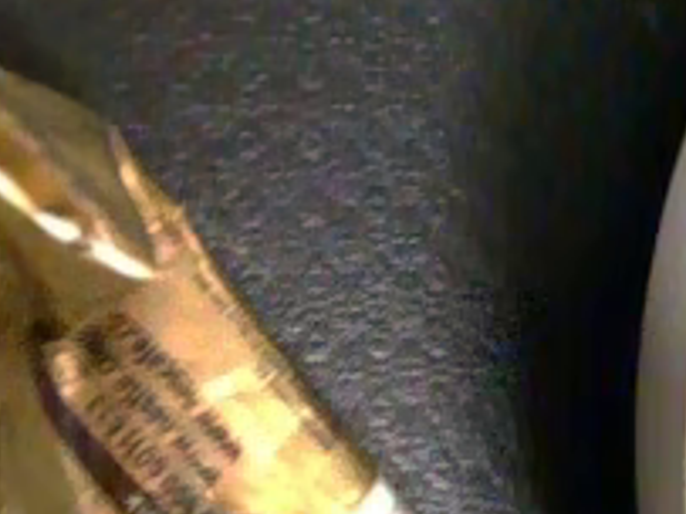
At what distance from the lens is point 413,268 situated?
0.382ft

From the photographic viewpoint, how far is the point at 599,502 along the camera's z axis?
124 millimetres

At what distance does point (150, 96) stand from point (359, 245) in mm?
26

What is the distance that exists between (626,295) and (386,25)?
0.126 ft

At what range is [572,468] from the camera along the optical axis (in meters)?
0.123

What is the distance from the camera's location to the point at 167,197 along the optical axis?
0.104 meters

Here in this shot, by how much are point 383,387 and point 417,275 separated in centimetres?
1.2

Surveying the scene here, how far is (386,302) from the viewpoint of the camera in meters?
0.115

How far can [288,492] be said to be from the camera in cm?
9.2

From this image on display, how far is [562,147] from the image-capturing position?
122mm

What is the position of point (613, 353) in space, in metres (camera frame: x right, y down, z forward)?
(0.027, 0.010, 0.124)

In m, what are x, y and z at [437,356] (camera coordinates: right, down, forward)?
(0.009, 0.010, 0.117)

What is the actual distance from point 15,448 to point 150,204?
0.025 meters

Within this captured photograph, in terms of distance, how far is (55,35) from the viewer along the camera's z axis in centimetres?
10.3

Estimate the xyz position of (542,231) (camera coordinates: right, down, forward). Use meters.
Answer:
(0.020, -0.003, 0.121)

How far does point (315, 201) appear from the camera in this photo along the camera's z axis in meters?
0.113
